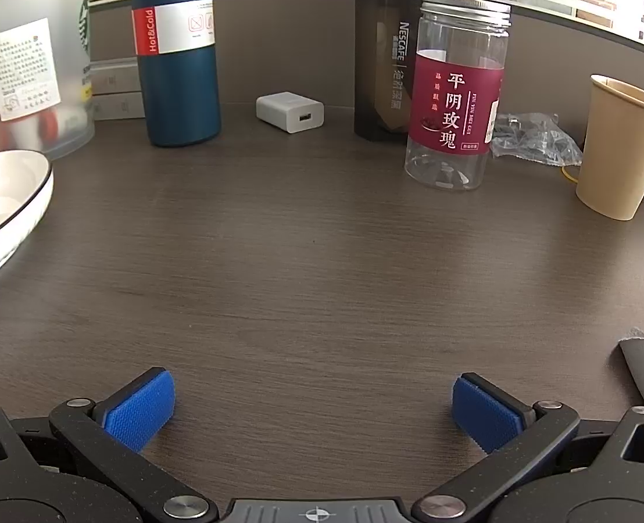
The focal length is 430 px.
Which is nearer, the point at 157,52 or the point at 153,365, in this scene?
the point at 153,365

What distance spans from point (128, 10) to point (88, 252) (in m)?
0.32

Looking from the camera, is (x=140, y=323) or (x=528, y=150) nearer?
(x=140, y=323)

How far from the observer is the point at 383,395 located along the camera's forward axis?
15.6 cm

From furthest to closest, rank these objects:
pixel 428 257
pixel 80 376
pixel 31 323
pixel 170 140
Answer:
pixel 170 140 → pixel 428 257 → pixel 31 323 → pixel 80 376

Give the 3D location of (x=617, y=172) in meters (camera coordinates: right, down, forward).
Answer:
(0.209, -0.065, 0.253)

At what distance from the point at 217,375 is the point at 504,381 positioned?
0.11 m

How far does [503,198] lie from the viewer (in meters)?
0.28

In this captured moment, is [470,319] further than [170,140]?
No

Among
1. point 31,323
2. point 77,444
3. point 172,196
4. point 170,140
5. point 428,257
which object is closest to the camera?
point 77,444

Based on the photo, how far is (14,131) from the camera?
0.987 ft

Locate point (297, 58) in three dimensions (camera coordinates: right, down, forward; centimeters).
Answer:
(-2.4, -20.4, 40.6)

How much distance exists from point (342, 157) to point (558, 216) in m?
0.17

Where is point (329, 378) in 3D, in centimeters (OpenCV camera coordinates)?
(0.3, 4.4, 16.2)

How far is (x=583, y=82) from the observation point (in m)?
0.37

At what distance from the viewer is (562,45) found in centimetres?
35.6

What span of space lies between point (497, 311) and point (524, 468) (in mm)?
134

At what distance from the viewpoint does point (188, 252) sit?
22.5 cm

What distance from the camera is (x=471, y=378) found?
13.4 centimetres

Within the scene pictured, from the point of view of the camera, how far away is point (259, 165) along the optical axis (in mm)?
313

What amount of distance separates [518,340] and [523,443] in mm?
113

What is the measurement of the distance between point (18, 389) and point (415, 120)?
0.28 m

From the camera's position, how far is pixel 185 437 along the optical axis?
0.14 m
